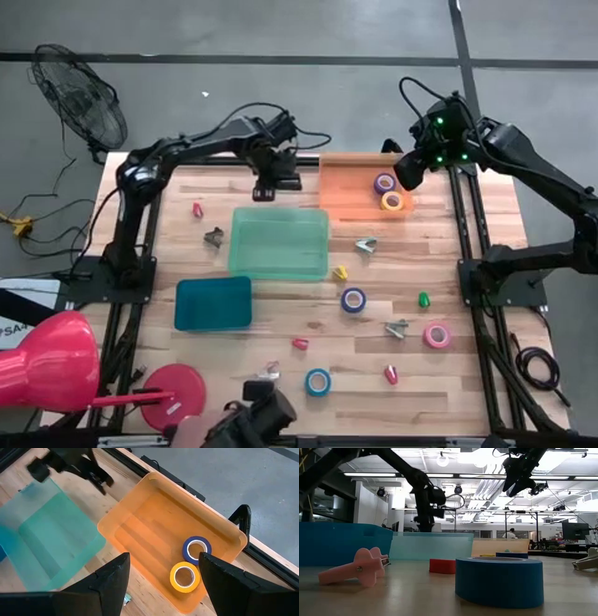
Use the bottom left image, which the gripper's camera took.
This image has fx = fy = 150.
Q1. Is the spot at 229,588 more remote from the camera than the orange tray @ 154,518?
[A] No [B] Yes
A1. A

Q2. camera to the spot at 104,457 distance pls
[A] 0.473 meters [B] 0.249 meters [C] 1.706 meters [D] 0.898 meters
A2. A

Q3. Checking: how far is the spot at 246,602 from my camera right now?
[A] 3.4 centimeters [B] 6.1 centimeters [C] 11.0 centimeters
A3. B

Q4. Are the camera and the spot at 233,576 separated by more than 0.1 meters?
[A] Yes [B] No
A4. B

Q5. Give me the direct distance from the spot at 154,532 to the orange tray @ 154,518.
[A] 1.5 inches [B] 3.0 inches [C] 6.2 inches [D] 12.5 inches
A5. A

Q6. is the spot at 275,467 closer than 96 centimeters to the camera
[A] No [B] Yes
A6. A

